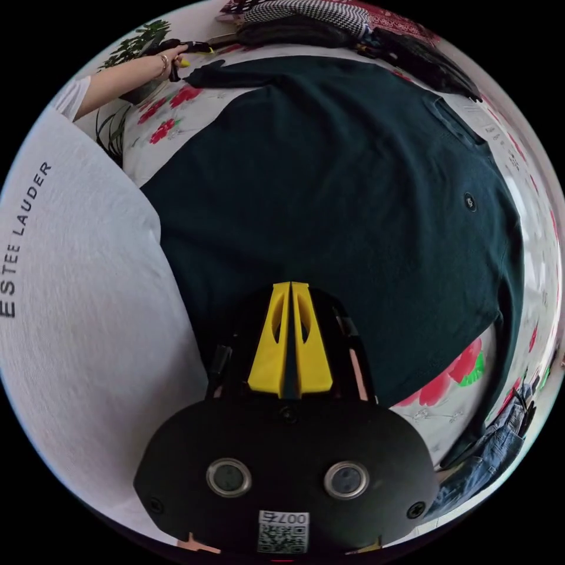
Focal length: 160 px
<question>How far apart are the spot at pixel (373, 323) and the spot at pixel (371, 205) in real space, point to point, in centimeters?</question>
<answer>13.9</answer>
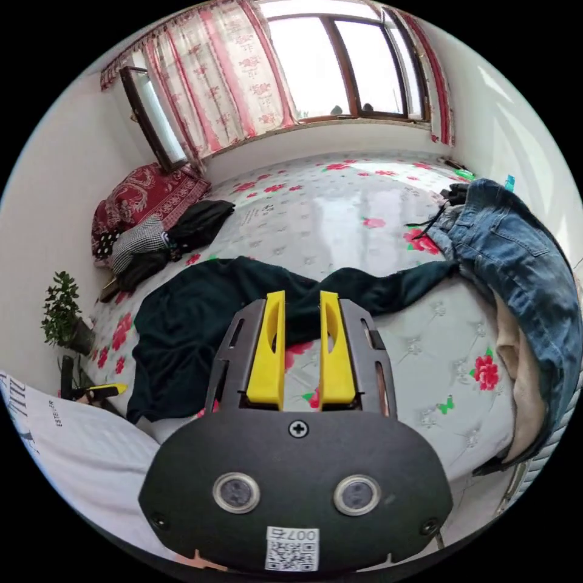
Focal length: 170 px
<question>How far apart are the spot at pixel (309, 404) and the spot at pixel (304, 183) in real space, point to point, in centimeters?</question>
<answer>129.4</answer>
